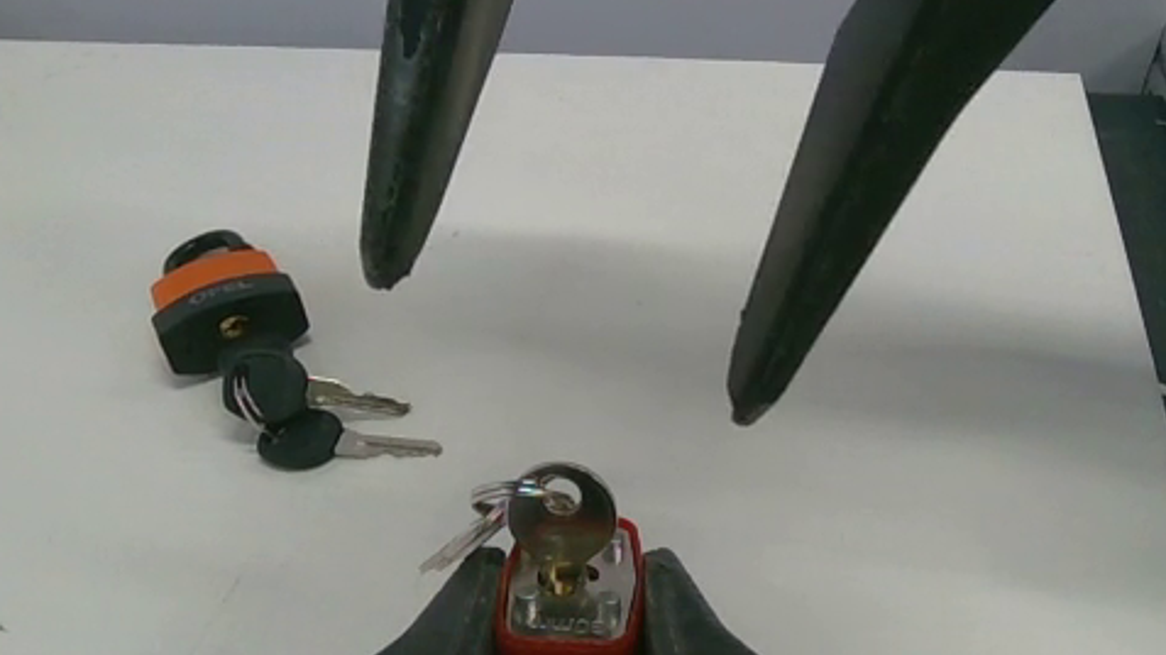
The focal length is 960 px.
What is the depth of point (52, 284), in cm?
36.0
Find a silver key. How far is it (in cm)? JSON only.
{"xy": [326, 392], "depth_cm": 29.0}
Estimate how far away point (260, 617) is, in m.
0.24
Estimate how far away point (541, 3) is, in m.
0.52
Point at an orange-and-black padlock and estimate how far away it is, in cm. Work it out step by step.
Pixel: (223, 299)
Edges: (152, 322), (288, 276)
Apparent span = sqrt((288 - 152)^2 + (322 - 276)^2) = 144 px
Physical span ≈ 4.5 cm
Depth = focal length * physical span / apparent span = 960 * 4.5 / 144 = 30.0 cm
